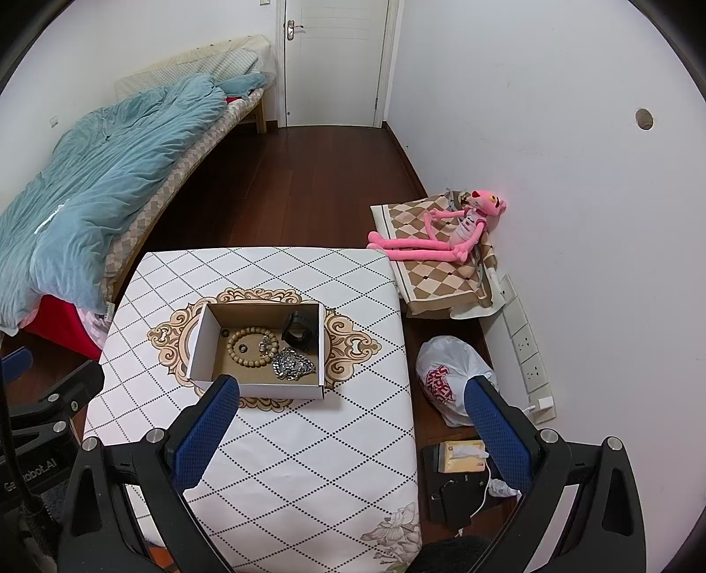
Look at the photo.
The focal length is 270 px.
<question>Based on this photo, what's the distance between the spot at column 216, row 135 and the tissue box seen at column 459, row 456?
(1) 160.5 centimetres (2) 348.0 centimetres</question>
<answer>(1) 160.5 centimetres</answer>
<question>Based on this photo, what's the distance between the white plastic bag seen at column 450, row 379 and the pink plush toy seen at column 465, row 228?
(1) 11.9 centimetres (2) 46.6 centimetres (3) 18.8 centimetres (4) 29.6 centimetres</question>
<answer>(2) 46.6 centimetres</answer>
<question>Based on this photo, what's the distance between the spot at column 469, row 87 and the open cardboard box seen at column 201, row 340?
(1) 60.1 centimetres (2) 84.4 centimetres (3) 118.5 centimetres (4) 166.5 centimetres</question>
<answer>(3) 118.5 centimetres</answer>
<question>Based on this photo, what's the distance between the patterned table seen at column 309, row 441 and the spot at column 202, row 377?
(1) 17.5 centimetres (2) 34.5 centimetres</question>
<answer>(1) 17.5 centimetres</answer>
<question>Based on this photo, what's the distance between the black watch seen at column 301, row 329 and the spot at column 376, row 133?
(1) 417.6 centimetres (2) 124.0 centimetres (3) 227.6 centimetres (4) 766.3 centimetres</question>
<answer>(3) 227.6 centimetres</answer>
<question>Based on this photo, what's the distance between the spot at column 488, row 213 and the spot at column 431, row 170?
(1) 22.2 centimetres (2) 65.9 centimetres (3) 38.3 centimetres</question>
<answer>(2) 65.9 centimetres</answer>
